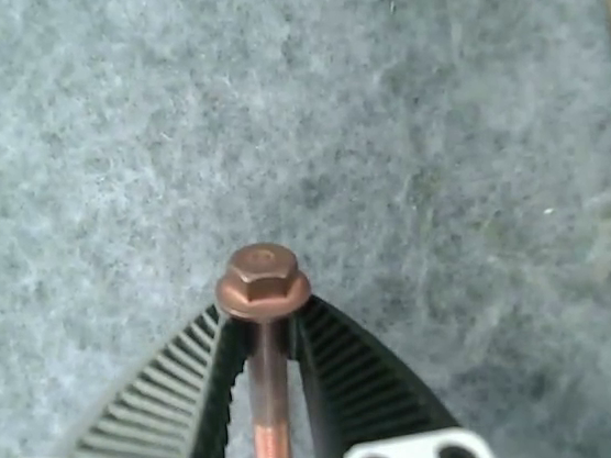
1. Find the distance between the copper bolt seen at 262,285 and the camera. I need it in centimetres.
~10.1 centimetres
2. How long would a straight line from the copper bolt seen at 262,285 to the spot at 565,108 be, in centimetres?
~8.9 centimetres
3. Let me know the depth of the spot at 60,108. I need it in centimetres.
~12.9 centimetres
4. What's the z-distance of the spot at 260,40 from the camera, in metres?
~0.127 metres
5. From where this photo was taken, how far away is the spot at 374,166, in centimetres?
~13.0 centimetres
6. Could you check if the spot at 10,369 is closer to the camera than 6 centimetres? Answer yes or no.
No
